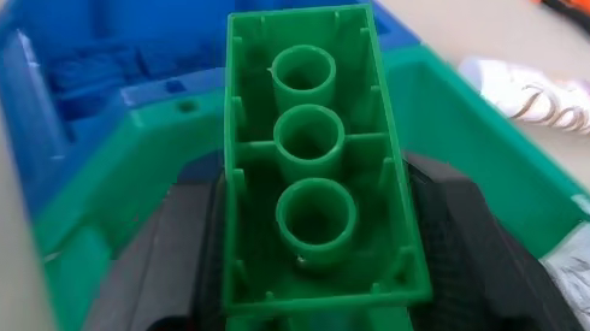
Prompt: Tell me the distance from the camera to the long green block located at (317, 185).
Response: The camera is 7.7 cm from the long green block located at (317, 185).

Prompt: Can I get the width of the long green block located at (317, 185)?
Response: Close to 2.8 cm.

